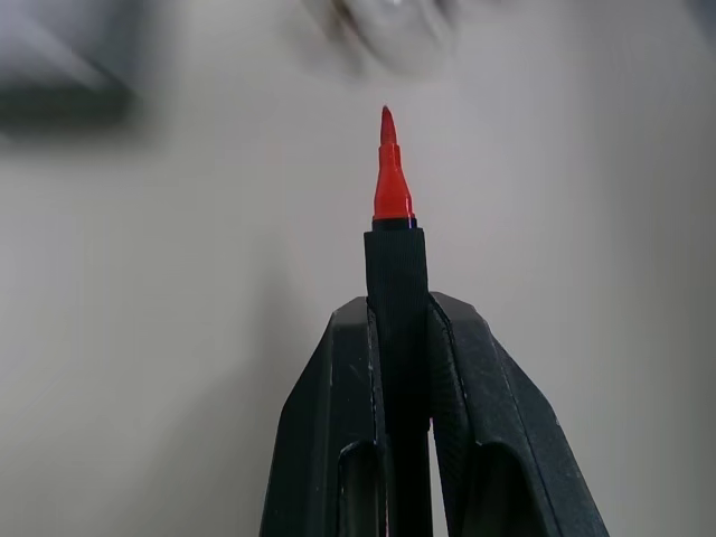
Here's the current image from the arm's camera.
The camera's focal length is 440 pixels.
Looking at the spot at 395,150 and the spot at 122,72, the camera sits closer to the spot at 395,150.
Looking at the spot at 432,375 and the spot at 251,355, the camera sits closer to the spot at 432,375.
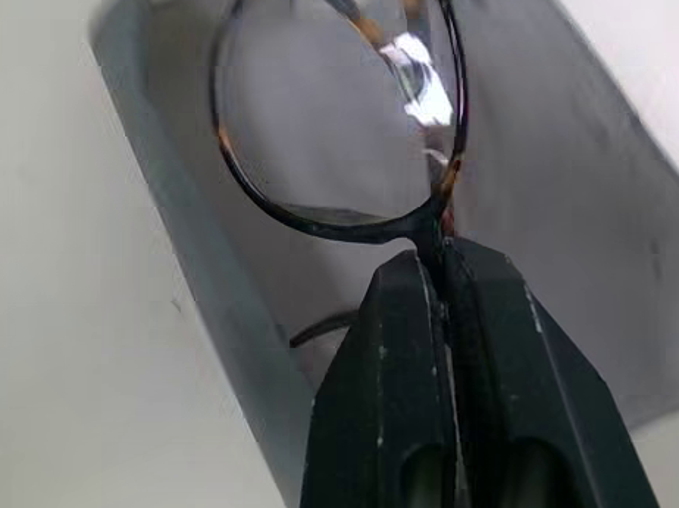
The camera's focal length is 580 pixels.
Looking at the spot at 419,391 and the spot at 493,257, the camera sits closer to the spot at 419,391.
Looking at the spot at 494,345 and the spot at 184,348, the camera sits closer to the spot at 494,345.
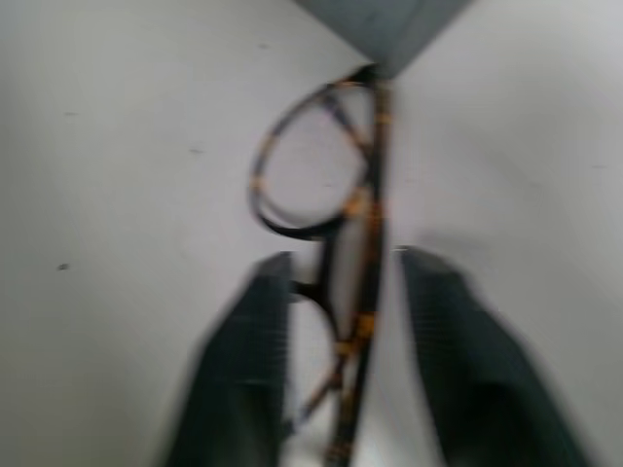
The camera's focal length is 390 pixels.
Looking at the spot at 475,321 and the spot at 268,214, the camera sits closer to the spot at 475,321.
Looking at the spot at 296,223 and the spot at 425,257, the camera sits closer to the spot at 425,257.
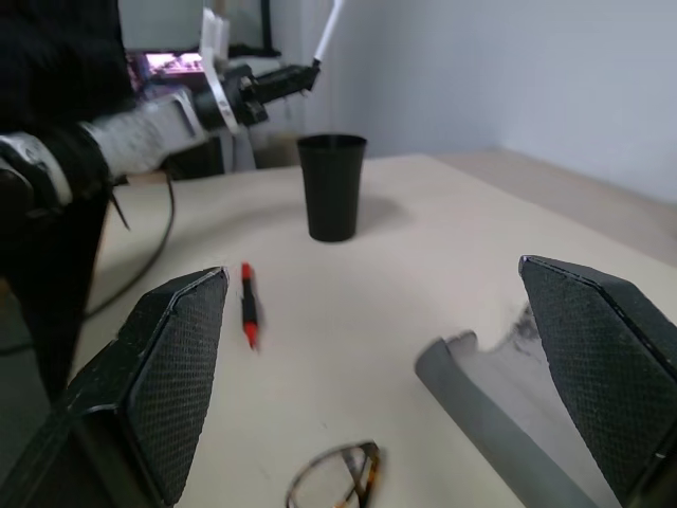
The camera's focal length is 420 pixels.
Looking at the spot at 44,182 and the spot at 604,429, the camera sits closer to the spot at 604,429.
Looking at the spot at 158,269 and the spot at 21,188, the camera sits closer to the spot at 21,188.
